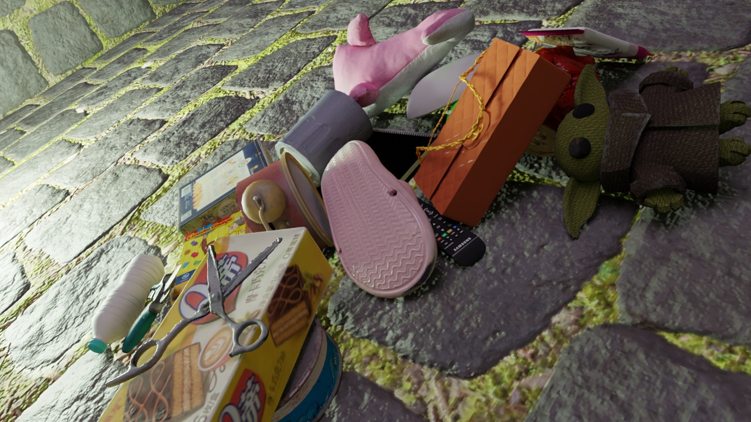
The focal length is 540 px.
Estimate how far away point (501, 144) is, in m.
0.525
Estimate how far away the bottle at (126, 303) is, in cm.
66.1
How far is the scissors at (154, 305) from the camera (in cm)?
60.1
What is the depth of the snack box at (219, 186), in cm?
76.5
